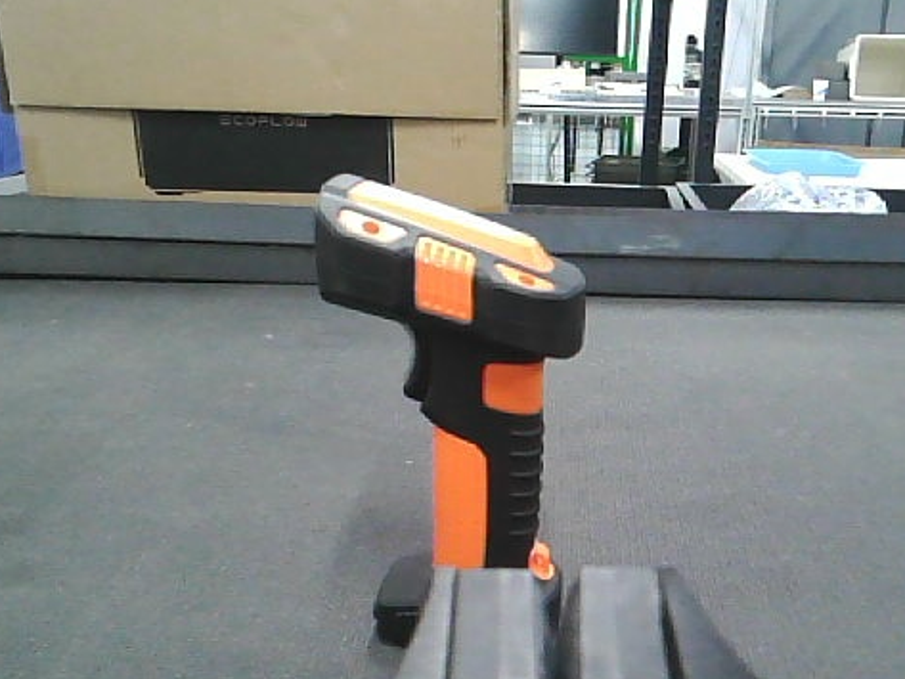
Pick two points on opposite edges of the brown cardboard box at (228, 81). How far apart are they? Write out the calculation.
Actual size: about 47.6 cm
Edge pixels: (4, 74), (511, 91)
Apparent size = sqrt((511 - 4)^2 + (91 - 74)^2) = 507 px
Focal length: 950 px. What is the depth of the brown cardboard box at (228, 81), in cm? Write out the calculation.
Depth = focal length * actual size / apparent size = 950 * 47.6 / 507 = 89.2 cm
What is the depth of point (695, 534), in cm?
48.6
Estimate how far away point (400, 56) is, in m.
0.91
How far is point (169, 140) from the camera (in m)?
0.93
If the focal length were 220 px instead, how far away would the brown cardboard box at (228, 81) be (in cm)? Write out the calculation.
Depth = focal length * actual size / apparent size = 220 * 47.6 / 507 = 20.7 cm
